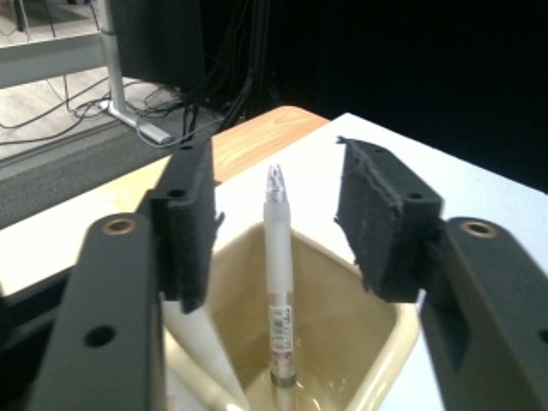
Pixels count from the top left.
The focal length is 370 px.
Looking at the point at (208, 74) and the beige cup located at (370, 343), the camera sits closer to the beige cup located at (370, 343).
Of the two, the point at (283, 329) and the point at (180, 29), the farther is the point at (180, 29).
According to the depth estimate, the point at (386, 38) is 39.1 in from the camera.
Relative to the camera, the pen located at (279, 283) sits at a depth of 5.5 in.
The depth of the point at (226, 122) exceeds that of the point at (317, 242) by 50.9 in.
